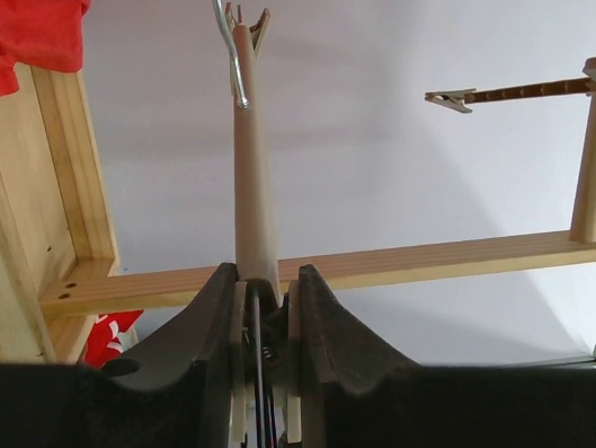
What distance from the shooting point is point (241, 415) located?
0.120 metres

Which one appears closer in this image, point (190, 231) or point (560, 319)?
point (190, 231)

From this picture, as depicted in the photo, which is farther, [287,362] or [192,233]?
[192,233]

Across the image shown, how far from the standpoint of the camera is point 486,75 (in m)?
0.684

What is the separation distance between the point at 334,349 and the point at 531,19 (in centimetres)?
70.5

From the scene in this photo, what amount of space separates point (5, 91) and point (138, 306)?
223 mm

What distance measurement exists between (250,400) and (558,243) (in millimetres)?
475

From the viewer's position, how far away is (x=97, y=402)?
4.0cm

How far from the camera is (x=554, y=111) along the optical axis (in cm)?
73.3

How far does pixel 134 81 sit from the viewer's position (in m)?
0.624

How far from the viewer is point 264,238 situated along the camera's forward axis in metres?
0.147

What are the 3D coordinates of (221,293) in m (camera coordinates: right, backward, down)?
(-0.019, -0.118, 0.017)

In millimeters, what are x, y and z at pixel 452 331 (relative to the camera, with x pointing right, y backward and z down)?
(308, -987, 214)

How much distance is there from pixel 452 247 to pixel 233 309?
0.427 metres

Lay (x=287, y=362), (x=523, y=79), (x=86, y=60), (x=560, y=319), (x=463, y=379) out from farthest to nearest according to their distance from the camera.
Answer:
1. (x=560, y=319)
2. (x=523, y=79)
3. (x=86, y=60)
4. (x=287, y=362)
5. (x=463, y=379)

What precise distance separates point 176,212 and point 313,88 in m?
0.283

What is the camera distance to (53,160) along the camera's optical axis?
51.5cm

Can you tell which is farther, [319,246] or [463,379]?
[319,246]

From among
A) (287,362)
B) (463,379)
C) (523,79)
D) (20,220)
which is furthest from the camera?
(523,79)

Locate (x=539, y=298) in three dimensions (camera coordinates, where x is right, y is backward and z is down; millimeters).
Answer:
(470, -966, 145)

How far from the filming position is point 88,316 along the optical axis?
1.500 feet

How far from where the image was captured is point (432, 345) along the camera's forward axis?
1.002 m

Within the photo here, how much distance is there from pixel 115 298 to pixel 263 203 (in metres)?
0.347
